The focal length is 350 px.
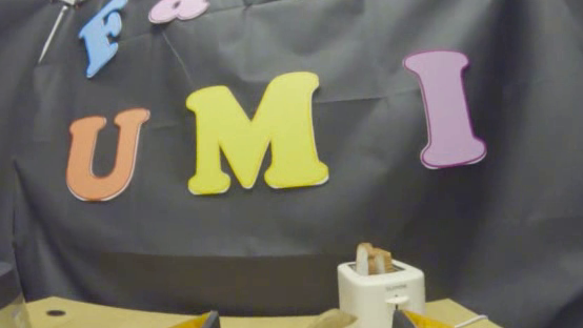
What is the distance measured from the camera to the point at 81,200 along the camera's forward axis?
905mm

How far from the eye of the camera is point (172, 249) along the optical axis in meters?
0.790

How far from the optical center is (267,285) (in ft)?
2.413

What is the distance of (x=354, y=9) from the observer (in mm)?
824

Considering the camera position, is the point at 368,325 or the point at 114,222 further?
the point at 114,222

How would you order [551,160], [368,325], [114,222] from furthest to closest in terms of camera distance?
[114,222]
[551,160]
[368,325]

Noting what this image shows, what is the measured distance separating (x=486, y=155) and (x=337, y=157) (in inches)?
13.03

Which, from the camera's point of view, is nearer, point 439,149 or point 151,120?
point 439,149

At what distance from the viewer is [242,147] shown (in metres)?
0.806

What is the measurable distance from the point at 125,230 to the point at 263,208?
399 millimetres

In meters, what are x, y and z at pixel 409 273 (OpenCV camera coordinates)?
(0.191, 0.197, 0.508)

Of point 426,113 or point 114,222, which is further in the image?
point 114,222

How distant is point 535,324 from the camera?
0.557m

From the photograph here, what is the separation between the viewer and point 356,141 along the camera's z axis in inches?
28.96

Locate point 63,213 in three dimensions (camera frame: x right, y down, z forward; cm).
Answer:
(-71.5, 16.0, 90.2)

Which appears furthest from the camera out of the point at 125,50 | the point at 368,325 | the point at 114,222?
the point at 125,50

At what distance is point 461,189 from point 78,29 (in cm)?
154.5

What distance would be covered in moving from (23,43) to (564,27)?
1.880 meters

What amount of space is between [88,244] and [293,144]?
0.674 meters

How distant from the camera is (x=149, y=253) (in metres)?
0.802

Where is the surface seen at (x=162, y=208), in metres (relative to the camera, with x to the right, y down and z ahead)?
(-0.325, 0.122, 0.825)

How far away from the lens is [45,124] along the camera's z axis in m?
1.049

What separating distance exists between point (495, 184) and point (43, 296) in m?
1.402
